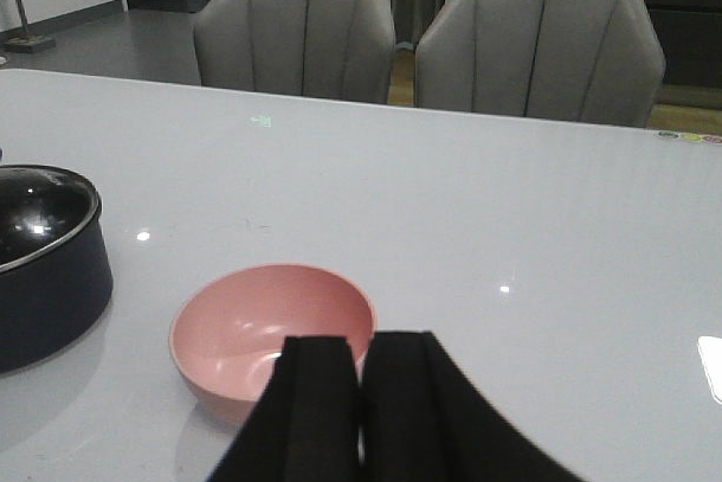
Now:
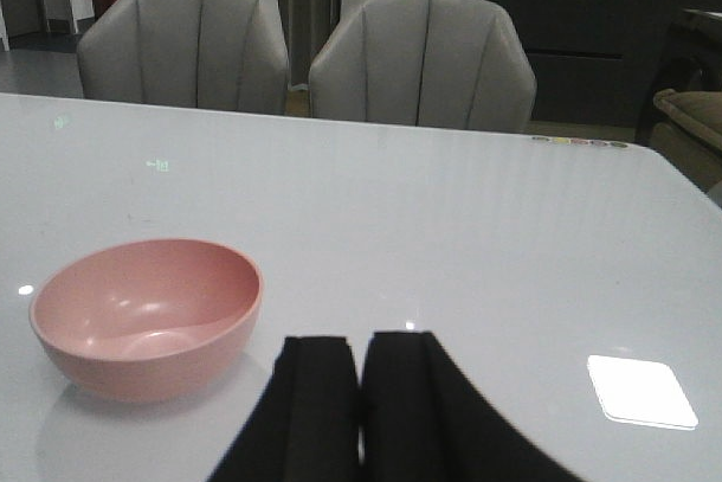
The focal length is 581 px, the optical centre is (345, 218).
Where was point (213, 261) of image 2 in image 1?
[327, 288]
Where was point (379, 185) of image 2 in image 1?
[487, 191]
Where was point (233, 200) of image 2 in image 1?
[342, 206]
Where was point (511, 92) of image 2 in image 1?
[636, 73]
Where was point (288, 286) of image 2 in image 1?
[395, 307]
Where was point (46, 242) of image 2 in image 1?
[175, 247]
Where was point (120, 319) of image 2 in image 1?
[243, 340]
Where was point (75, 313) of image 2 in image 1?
[205, 336]
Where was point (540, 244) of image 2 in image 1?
[661, 270]
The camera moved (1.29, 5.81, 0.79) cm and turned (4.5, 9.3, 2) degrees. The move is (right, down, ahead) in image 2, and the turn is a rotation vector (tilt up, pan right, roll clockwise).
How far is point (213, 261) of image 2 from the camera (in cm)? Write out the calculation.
Match in image 1: (327, 288)
Lens distortion: small
Corrected for the turn = (327, 288) rotated by (-4.5, -9.3, -2) degrees = (234, 339)
Shift in y = 339 - 261 = 78 px
Pixels from centre = 339 - 218 = 121 px
Depth = (focal length * move down - pixels from centre * move ahead) / shift = (581 * 5.81 - 121 * 0.79) / 78 = (3375.61 - 95.59) / 78 = 3280.02 / 78 = 42.1 cm
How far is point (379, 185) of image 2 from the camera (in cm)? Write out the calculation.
Match in image 1: (487, 191)
Lens distortion: small
Corrected for the turn = (487, 191) rotated by (-4.5, -9.3, -2) degrees = (390, 234)
Shift in y = 234 - 185 = 49 px
Pixels from centre = 234 - 218 = 16 px
Depth = (focal length * move down - pixels from centre * move ahead) / shift = (581 * 5.81 - 16 * 0.79) / 49 = (3375.61 - 12.64) / 49 = 3362.97 / 49 = 68.6 cm
